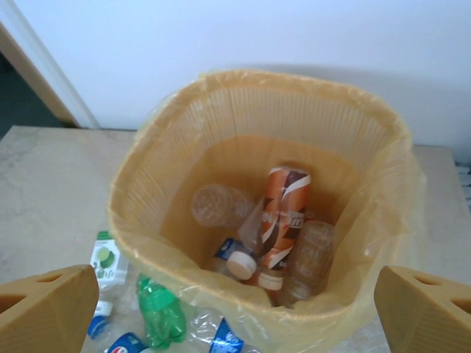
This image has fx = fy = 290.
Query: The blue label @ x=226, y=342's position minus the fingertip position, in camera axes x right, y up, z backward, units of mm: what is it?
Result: [-11, -203, -313]
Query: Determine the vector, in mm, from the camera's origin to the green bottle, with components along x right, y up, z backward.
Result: [-103, -211, -428]
